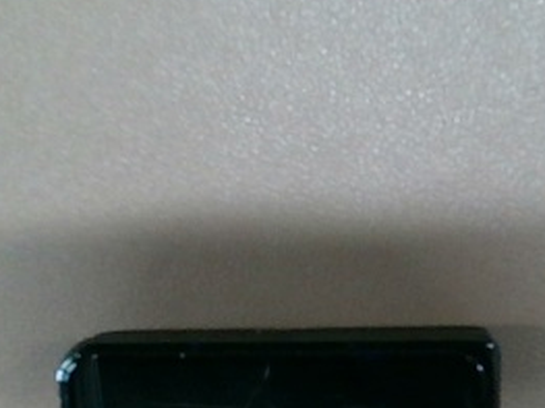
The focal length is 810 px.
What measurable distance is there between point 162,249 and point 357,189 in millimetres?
34

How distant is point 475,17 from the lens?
12.7 cm

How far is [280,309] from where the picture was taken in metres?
0.133

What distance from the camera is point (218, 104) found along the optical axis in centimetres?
13.3

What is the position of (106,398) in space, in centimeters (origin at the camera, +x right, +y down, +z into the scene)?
(-2.6, 3.1, 12.7)

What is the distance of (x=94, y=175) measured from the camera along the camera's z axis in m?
0.136

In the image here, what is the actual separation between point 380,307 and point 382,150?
0.026m

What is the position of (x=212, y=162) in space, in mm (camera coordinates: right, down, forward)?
(-9, -6, 133)

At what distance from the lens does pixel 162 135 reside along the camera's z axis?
0.134 metres

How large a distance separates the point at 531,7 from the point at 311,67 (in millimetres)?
35

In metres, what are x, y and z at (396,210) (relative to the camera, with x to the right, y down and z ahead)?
(0.020, 0.001, 0.130)

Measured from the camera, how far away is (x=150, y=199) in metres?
0.135

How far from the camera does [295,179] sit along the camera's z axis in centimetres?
13.2

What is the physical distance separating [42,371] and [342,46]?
74 millimetres

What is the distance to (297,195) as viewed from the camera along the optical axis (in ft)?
0.432

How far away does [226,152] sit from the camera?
0.435 ft

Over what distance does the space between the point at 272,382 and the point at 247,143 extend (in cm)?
3.8

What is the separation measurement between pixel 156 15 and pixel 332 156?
0.116 ft
